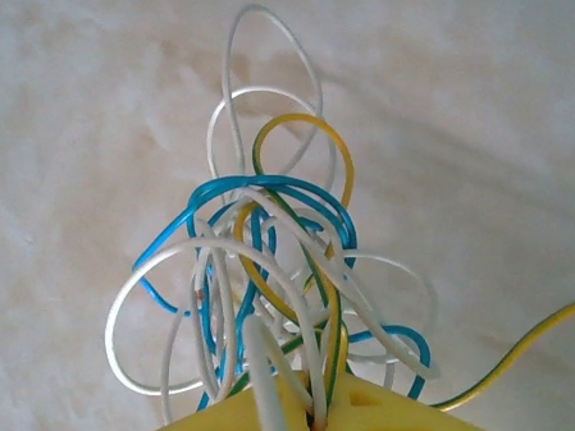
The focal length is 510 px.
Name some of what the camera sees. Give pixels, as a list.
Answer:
- cables (273,270)

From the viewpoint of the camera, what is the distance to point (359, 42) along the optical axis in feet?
0.522

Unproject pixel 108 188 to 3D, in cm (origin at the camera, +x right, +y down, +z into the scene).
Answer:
(-7.1, -1.1, 20.3)

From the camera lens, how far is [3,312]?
222 mm

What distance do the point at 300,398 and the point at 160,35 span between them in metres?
0.167

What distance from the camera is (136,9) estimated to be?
21.1 centimetres

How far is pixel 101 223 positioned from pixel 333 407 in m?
0.151

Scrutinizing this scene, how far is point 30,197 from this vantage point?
0.225 meters

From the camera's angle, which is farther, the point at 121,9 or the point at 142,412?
the point at 121,9

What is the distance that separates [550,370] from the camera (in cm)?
12.1

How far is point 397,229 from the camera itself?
5.70 inches

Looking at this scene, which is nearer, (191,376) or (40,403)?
(191,376)

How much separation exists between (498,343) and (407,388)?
28 mm

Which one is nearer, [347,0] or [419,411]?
[419,411]

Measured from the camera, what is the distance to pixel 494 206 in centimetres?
13.3

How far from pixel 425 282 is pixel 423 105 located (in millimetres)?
51

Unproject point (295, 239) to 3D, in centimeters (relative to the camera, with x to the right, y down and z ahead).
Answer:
(0.3, 0.8, 15.8)

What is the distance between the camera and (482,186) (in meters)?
0.135
